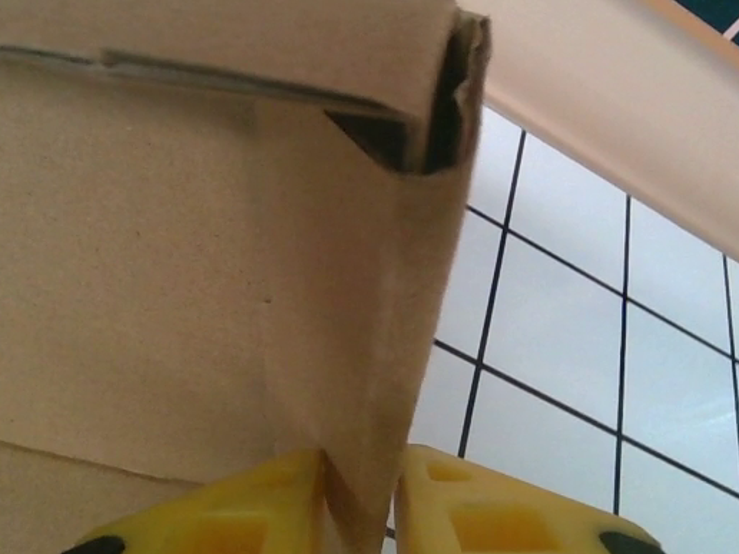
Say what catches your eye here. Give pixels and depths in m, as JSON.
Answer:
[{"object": "paper box", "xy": [145, 248], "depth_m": 0.108}]

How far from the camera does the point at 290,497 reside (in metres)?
0.073

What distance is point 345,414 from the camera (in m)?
0.085

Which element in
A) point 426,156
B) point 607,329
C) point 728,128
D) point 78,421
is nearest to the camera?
point 426,156

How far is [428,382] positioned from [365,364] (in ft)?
0.748

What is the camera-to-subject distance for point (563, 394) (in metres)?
0.333

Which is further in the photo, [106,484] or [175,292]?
[106,484]

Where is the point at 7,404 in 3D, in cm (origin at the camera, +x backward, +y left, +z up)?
(-14.7, 9.7, -3.4)

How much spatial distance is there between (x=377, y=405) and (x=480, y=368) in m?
0.249

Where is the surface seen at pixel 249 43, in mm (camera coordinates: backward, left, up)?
(-62, 13, 26)

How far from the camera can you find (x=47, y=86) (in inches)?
3.48

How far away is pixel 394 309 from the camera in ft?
0.221

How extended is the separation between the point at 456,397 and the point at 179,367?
199mm

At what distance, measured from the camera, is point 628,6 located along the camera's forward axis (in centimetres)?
36.6

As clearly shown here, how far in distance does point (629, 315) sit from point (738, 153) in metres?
0.158

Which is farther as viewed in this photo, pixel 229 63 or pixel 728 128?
pixel 728 128

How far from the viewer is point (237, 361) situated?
0.404 feet

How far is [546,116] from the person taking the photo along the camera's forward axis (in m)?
0.439
